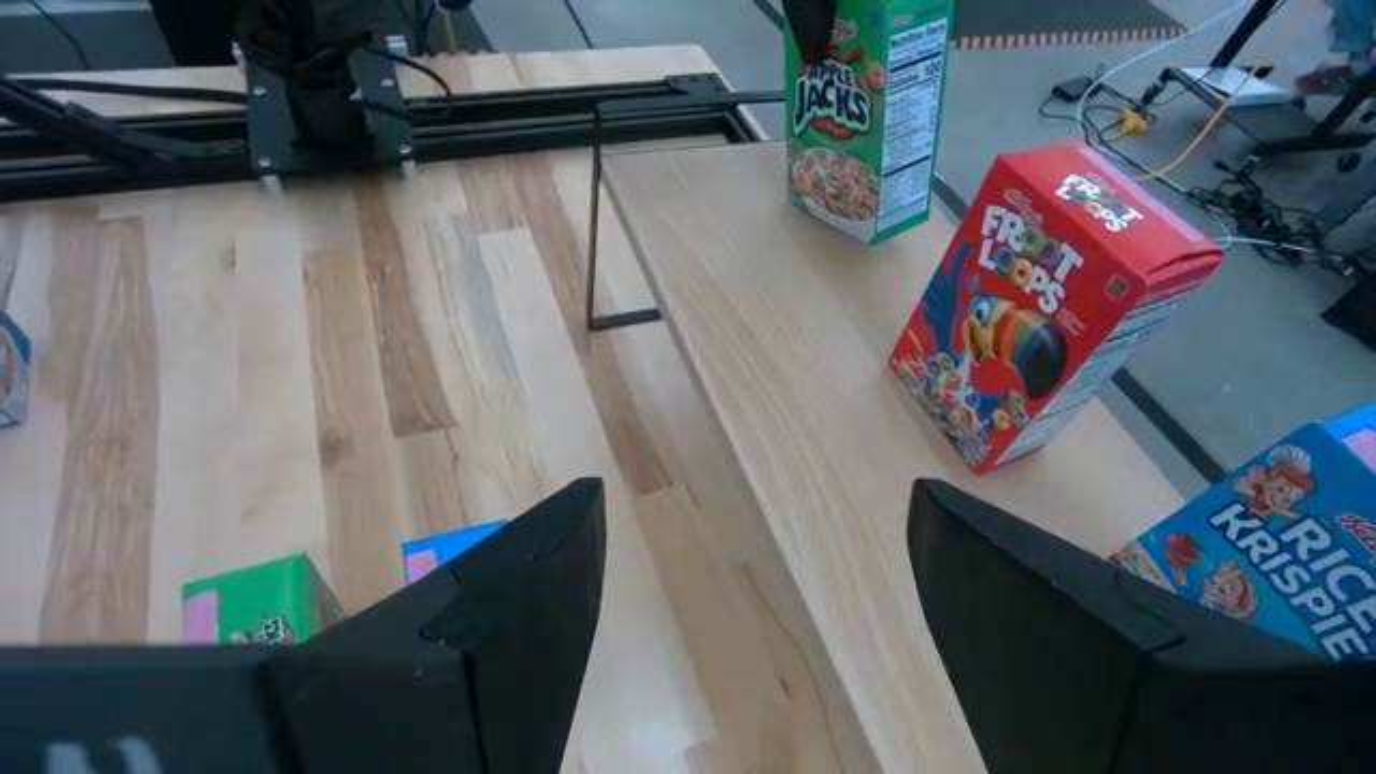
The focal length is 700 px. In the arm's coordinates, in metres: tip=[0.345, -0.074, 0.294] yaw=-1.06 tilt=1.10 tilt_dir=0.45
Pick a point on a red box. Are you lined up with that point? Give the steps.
Red box: at (1078, 261)
Going straight down, the gripper lands: below the picture
Offset right in the picture ≈ 0.124 m
Offset up in the picture ≈ 0.131 m
Picture right, in the arm's axes = (cos(yaw), sin(yaw)) = (cos(-1.06), sin(-1.06)) = (0.489, -0.872)
Picture up, in the arm's axes = (-sin(yaw), cos(yaw)) = (0.872, 0.489)
Move = offset right × picture right + offset up × picture up = 0.124 × (0.489, -0.872) + 0.131 × (0.872, 0.489) = (0.175, -0.044) m
Goal = tip + move = (0.345, -0.074) + (0.175, -0.044) = (0.520, -0.118) m
Distance to move = √(0.175² + (-0.044)²) = 0.180 m
Lined up (within 0.02 m)? 0.180 ≥ 0.02, so no
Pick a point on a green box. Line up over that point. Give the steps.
Green box: at (863, 95)
Going straight down, the gripper lands: below the picture
Offset right in the picture ≈ 0.075 m
Offset up in the picture ≈ 0.270 m
Picture right, in the arm's axes = (cos(yaw), sin(yaw)) = (cos(-1.06), sin(-1.06)) = (0.489, -0.872)
Picture up, in the arm's axes = (-sin(yaw), cos(yaw)) = (0.872, 0.489)
Move = offset right × picture right + offset up × picture up = 0.075 × (0.489, -0.872) + 0.270 × (0.872, 0.489) = (0.272, 0.067) m
Goal = tip + move = (0.345, -0.074) + (0.272, 0.067) = (0.617, -0.007) m
Distance to move = √(0.272² + 0.067²) = 0.280 m
Lined up before the move (within 0.02 m)? 0.280 ≥ 0.02, so no
